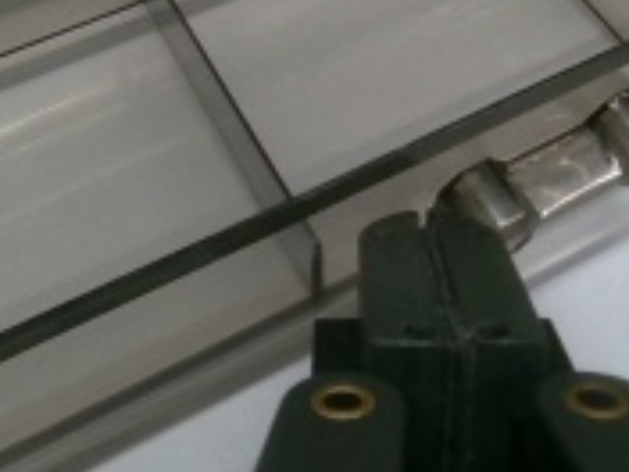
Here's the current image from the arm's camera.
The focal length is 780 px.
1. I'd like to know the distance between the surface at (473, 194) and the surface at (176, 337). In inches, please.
Roughly 1.6 inches.
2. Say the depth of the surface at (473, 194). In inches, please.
Roughly 3.7 inches.
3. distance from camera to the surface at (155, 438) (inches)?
Roughly 4.1 inches.
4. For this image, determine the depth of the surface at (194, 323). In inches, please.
Roughly 3.7 inches.
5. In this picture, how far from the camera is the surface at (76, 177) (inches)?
Roughly 5.0 inches.
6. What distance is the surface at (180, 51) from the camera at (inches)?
Roughly 5.4 inches.
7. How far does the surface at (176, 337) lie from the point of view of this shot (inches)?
Roughly 3.7 inches.
